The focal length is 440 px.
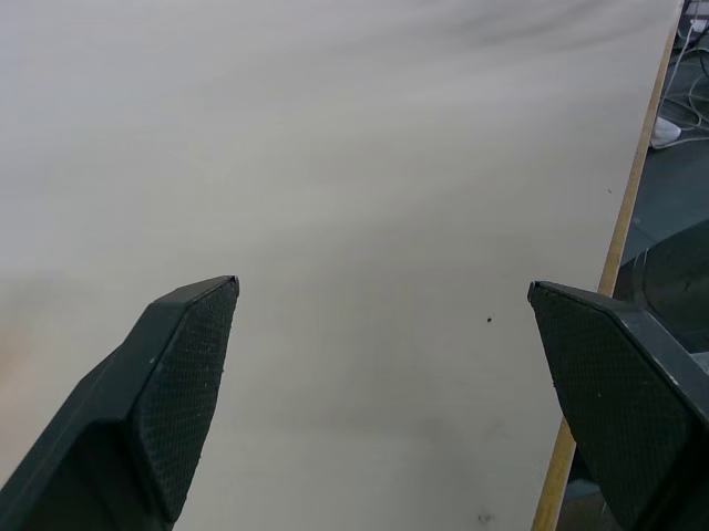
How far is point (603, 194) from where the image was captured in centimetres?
17.2

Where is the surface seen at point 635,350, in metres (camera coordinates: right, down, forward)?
(0.043, 0.013, 0.066)

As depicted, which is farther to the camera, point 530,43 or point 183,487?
point 530,43

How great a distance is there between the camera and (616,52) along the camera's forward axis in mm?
234

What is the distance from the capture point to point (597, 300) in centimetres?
8.2

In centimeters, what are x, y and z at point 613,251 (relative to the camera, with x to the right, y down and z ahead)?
(9.2, -0.5, 15.3)

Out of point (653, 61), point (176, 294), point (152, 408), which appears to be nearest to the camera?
point (152, 408)

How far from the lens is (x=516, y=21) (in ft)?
0.892

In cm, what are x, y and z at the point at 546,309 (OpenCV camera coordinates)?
(4.3, 0.9, 9.7)

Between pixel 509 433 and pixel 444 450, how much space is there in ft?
0.055

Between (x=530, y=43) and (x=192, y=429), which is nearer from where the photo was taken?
(x=192, y=429)

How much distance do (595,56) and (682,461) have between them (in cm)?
24.2

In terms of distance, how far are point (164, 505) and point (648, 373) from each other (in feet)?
0.243

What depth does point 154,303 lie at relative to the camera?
0.076m

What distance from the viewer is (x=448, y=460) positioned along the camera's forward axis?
0.354 feet

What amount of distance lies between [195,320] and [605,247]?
14.2 cm

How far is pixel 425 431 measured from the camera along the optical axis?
114 mm

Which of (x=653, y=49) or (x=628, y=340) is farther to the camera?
(x=653, y=49)

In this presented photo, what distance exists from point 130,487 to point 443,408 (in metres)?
0.080

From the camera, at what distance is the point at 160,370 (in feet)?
0.205

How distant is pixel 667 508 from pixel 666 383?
0.058 feet

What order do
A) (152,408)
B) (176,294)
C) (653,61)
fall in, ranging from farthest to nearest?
1. (653,61)
2. (176,294)
3. (152,408)

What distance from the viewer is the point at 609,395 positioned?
7.1cm
